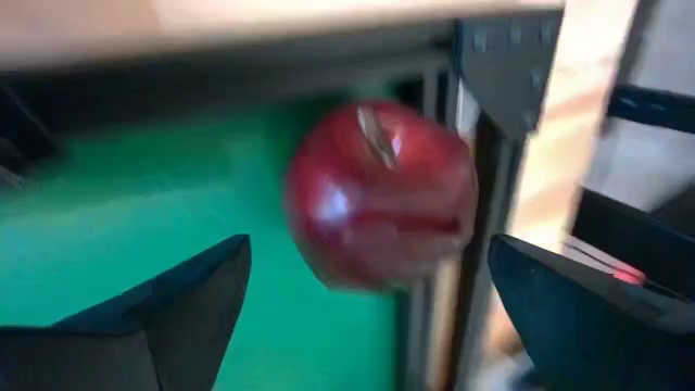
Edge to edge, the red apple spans 7.3 cm.
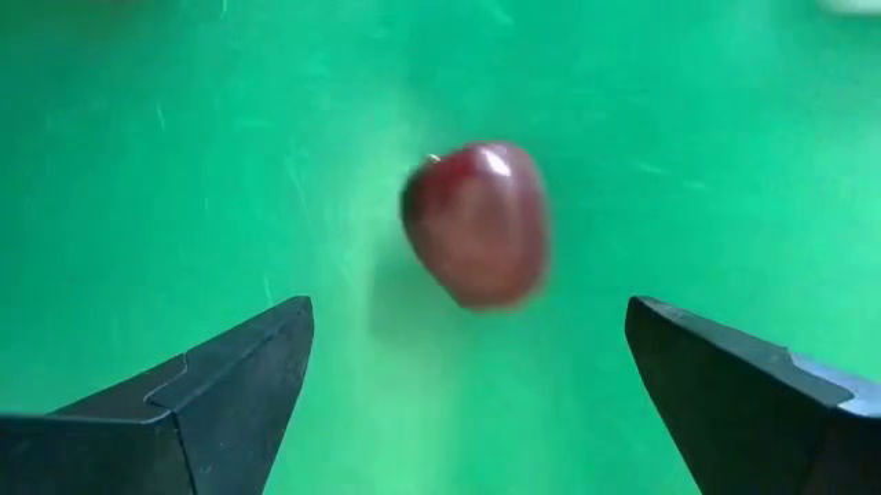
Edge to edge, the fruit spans 6.1 cm.
